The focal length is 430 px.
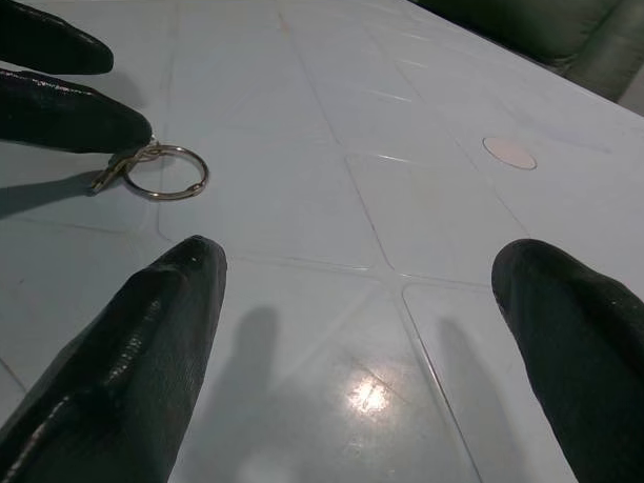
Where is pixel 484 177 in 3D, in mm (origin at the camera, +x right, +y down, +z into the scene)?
(121, -48, 317)

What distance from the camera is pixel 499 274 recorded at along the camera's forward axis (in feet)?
0.335

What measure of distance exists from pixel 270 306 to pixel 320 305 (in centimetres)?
2.2

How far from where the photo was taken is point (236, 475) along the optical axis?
0.427ft

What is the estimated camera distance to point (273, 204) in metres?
0.225

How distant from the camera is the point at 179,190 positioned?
0.695 ft

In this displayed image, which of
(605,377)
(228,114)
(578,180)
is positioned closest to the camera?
(605,377)

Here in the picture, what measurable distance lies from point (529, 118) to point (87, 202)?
433 millimetres

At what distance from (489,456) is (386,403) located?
41mm

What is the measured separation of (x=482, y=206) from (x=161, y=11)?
0.323 meters

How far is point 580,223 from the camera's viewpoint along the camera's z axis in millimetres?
307

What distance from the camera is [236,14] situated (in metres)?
0.429

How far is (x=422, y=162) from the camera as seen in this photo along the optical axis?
1.003 ft

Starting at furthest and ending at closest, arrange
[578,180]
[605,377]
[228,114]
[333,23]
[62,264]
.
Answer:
[333,23] → [578,180] → [228,114] → [62,264] → [605,377]

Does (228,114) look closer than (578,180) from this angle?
Yes

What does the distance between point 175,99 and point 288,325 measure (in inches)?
7.08

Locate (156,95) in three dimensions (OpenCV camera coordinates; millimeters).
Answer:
(-106, -94, 271)

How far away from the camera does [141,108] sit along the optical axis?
0.833 feet

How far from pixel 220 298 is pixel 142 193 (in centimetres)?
12.4

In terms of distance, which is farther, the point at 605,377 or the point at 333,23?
the point at 333,23

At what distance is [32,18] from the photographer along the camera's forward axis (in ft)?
0.630

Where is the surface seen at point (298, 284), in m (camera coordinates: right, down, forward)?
(-0.011, 0.019, 0.191)

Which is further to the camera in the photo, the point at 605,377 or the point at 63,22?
the point at 63,22
